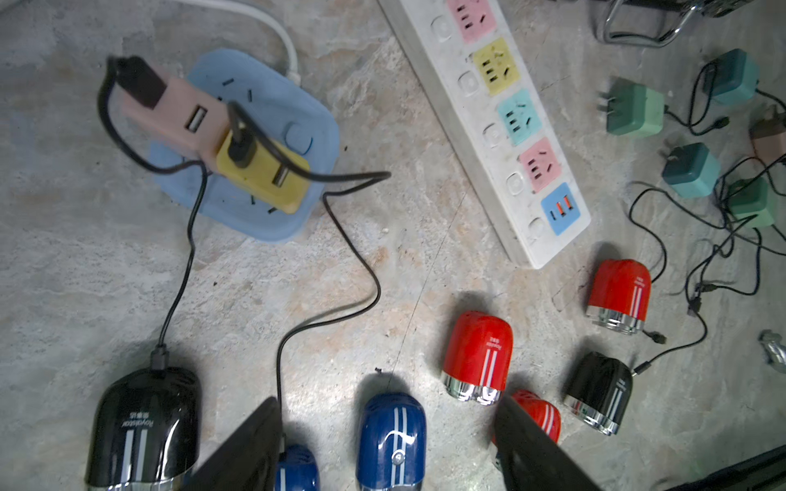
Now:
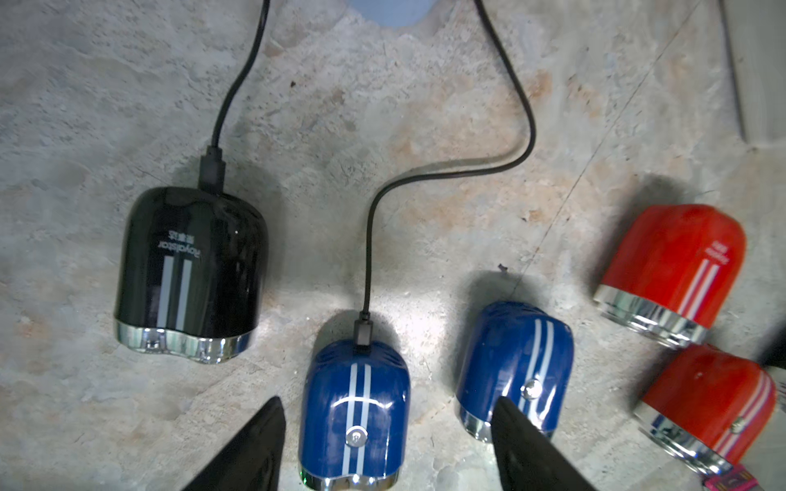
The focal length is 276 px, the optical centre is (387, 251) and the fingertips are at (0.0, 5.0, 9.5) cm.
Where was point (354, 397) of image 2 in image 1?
out of view
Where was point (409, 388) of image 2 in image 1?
[319, 475]
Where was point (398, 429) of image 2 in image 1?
out of view
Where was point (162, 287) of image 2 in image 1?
[125, 453]
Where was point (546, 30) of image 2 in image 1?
[378, 224]
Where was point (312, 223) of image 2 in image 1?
[236, 369]
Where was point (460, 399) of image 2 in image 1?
[356, 475]
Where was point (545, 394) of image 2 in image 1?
[409, 458]
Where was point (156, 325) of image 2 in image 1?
[119, 481]
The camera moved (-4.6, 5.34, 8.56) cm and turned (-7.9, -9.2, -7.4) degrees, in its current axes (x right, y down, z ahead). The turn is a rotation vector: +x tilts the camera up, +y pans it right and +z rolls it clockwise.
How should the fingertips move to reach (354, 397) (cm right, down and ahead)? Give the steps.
In image 1: out of view, so can't triangulate
Depth by eye ~ 12.9 cm
Right of the camera ~ -1.5 cm
Down from the camera ~ 6.4 cm
From the fingertips = (right, down, depth) - fingertips = (-1.5, 6.4, 12.9) - (0.0, 5.0, 9.5) = (-1.5, 1.4, 3.4) cm
Between the fingers? no
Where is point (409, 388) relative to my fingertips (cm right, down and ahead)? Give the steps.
In image 1: (319, 475)
Lens distortion: small
Without the rotation = (319, 475) rotated by (7.9, 9.2, 7.4) degrees = (346, 406)
Shift in x = 346 - 409 = -63 px
Pixels from centre = 346 - 387 = -41 px
Depth = (focal length * move right - pixels from centre * move ahead) / shift = (276 * (-4.6) - (-41) * 8.56) / (-63) = (-1269.6 - (-350.96)) / (-63) = -918.64 / (-63) = 14.6 cm
Right of the camera ~ 1.2 cm
Down from the camera ~ 6.8 cm
From the fingertips = (right, down, depth) - fingertips = (1.2, 6.8, 14.6) - (0.0, 5.0, 9.5) = (1.2, 1.8, 5.1) cm
Between the fingers? no
